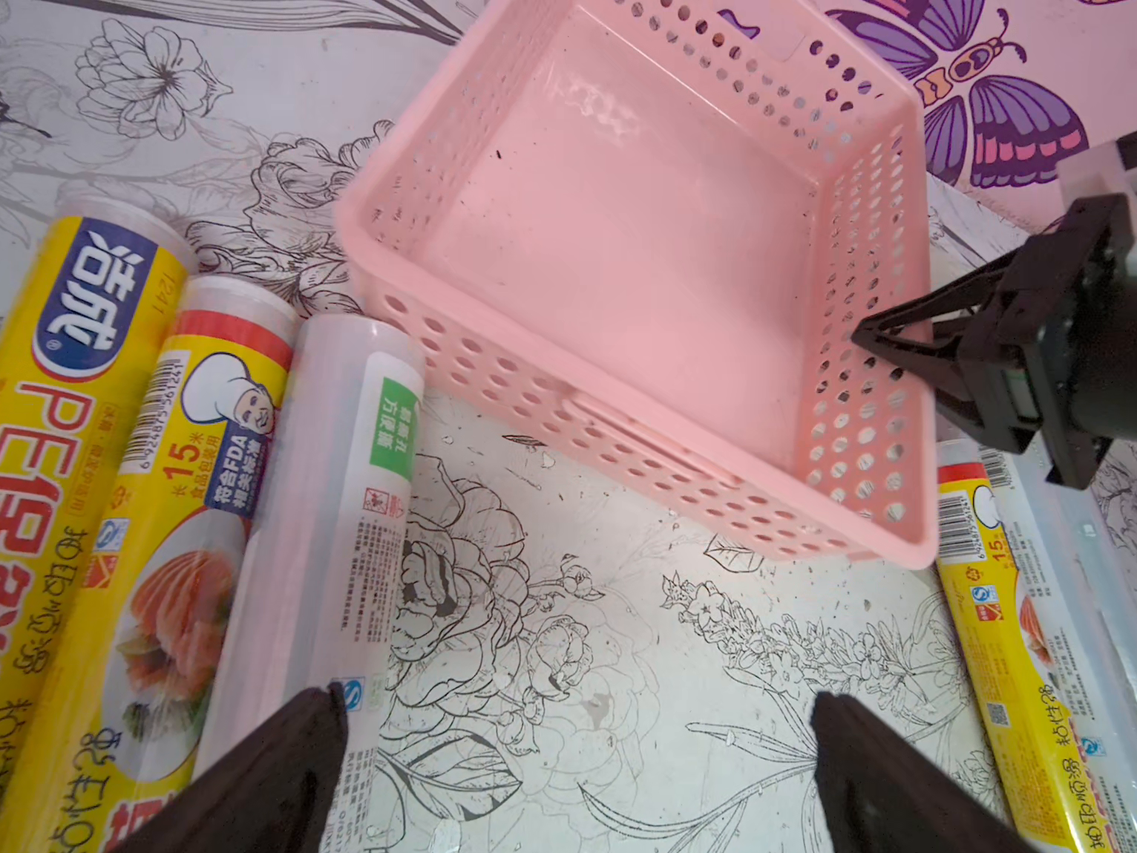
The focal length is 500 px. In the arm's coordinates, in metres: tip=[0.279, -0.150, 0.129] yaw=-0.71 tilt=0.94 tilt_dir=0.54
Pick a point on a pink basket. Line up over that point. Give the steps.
Pink basket: at (630, 217)
Going straight down, the gripper lands at: (461, 692)
Gap right in the image ≈ 0.078 m
Gap up in the image ≈ 0.248 m
Image right, in the arm's axes = (cos(yaw), sin(yaw)) = (cos(-0.71), sin(-0.71)) = (0.758, -0.652)
Image up, in the arm's axes = (-sin(yaw), cos(yaw)) = (0.652, 0.758)
Move = gap right × image right + gap up × image up = 0.078 × (0.758, -0.652) + 0.248 × (0.652, 0.758) = (0.221, 0.137) m
Target = tip + move = (0.279, -0.150) + (0.221, 0.137) = (0.500, -0.013) m
Distance to move = √(0.221² + 0.137²) = 0.260 m
Already lined up (within 0.02 m)? 0.260 ≥ 0.02, so no
